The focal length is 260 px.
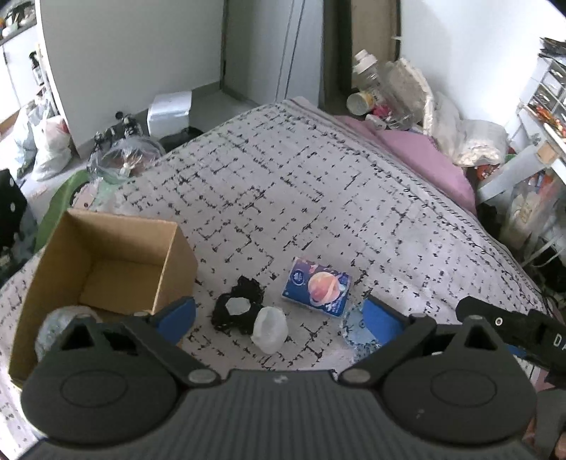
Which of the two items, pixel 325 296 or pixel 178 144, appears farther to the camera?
pixel 178 144

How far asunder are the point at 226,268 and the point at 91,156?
101.3 centimetres

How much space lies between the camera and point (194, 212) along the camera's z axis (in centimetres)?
35.0

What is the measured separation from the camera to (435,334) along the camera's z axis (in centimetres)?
7.9

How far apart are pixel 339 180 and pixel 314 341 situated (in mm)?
249

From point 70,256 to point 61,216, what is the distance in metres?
0.049

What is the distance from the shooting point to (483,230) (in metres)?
0.397

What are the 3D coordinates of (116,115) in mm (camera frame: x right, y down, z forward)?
(-799, -594, 1005)

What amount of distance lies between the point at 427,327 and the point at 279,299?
0.232m

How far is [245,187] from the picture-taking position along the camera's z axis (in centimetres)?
38.2

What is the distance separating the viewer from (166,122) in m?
1.035

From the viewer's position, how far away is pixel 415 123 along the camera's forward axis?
0.555m

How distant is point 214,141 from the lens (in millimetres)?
422

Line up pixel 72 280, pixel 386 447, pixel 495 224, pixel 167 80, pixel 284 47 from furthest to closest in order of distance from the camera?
pixel 167 80
pixel 284 47
pixel 495 224
pixel 72 280
pixel 386 447

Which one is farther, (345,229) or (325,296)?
(345,229)

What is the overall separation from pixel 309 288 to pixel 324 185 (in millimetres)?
179

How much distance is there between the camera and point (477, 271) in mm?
339

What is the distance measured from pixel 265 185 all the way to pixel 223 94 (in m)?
1.302

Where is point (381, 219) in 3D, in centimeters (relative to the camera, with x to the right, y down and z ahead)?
(15.3, -2.6, 37.5)

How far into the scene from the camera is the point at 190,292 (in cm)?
26.2

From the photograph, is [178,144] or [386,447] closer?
[386,447]

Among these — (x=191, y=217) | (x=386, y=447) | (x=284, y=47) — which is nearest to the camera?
(x=386, y=447)

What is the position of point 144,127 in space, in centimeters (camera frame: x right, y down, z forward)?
(-64.4, -51.7, 105.7)
